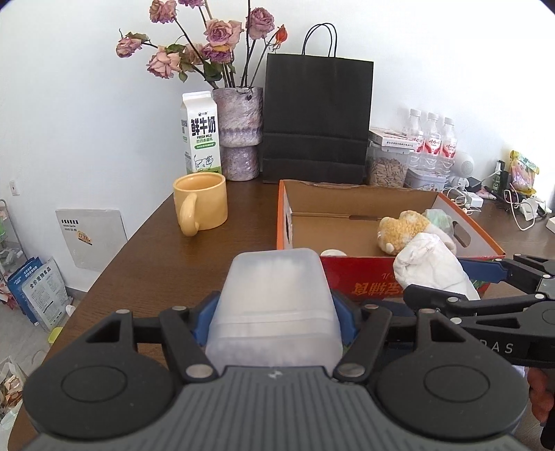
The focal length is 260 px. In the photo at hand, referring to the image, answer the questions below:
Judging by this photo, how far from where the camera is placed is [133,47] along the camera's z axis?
0.421 meters

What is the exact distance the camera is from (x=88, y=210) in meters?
0.856

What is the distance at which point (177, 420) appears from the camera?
4.0 centimetres

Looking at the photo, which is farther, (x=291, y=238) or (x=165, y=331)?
(x=291, y=238)

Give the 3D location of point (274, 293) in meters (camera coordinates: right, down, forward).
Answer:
(-0.001, 0.027, 0.113)

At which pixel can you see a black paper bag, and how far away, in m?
[316, 121], 0.570 m

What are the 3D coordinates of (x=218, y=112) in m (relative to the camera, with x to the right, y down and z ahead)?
(-0.139, -0.286, 0.564)

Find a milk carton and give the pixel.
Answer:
(201,134)

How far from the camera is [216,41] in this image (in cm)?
40.1

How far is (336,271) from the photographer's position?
0.891 ft

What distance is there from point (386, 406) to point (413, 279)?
6.91 inches

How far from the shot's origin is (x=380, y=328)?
0.080 meters

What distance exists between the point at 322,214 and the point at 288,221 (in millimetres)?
119

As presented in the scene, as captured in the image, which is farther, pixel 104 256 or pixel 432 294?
pixel 104 256

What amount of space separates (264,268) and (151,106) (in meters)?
0.767

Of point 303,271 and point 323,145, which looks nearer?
point 303,271

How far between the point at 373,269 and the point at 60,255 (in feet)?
4.782

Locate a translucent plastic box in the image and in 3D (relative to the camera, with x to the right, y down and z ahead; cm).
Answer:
(276,305), at (0.0, 3.1, 10.6)

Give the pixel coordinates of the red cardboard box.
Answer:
[364,288]

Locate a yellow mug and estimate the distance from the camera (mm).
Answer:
(201, 205), 414 mm

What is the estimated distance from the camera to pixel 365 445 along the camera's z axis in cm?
3.4

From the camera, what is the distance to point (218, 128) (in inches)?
22.91
